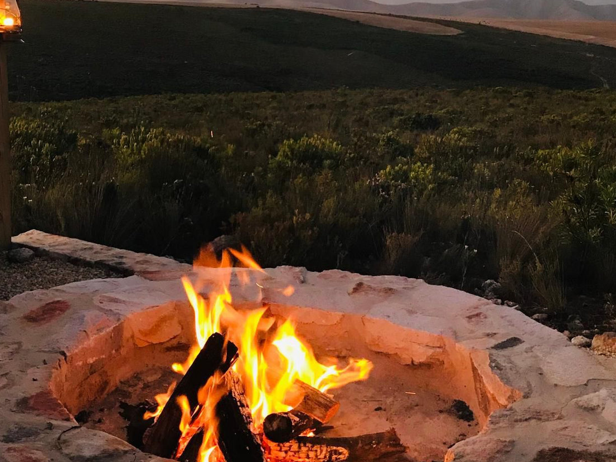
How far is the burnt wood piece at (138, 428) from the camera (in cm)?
325.2
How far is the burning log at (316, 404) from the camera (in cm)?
336.1
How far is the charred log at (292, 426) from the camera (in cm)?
320.5
